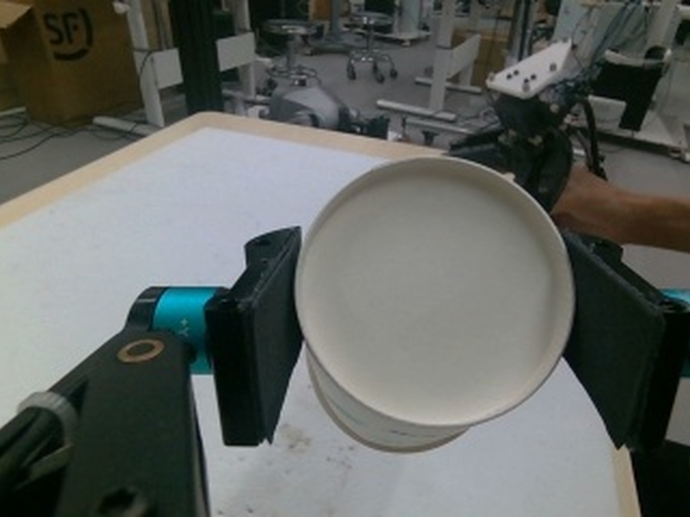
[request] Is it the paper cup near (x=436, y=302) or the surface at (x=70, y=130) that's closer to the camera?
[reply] the paper cup near (x=436, y=302)
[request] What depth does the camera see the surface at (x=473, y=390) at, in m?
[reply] 0.079 m
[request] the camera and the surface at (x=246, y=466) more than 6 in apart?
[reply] yes
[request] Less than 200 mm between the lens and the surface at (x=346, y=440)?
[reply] no
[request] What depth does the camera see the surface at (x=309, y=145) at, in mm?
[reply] 653 mm
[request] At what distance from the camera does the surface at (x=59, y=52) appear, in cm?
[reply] 212.5 cm
